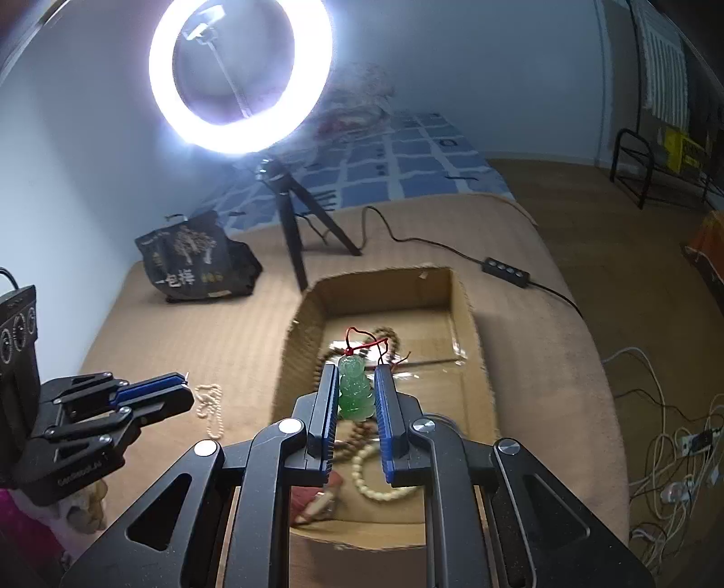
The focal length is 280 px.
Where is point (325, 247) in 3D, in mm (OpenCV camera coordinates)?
(-54, -94, 477)

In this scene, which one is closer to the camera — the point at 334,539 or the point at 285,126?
the point at 334,539

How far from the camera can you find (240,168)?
3.436 feet

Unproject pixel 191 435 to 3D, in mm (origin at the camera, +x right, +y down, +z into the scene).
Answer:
(-208, 170, 276)

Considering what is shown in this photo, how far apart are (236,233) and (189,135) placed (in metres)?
0.349

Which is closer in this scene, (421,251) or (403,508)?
(403,508)

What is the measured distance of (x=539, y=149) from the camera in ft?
4.096

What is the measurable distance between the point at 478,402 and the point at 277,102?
14.00 inches

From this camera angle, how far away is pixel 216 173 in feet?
3.343

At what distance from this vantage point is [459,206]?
0.480 metres

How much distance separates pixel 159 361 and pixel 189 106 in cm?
39.5

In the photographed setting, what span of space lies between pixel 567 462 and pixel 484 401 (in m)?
0.125

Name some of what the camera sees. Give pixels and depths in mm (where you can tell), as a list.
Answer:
- green jade pendant (356, 391): 119 mm
- box (303, 335): 295 mm
- red cord (361, 343)

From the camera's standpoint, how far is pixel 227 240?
14.79 inches

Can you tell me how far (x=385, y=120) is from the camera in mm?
905

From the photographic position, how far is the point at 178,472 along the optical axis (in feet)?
0.171

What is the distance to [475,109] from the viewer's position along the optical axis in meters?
1.171

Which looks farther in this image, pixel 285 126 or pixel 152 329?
pixel 152 329
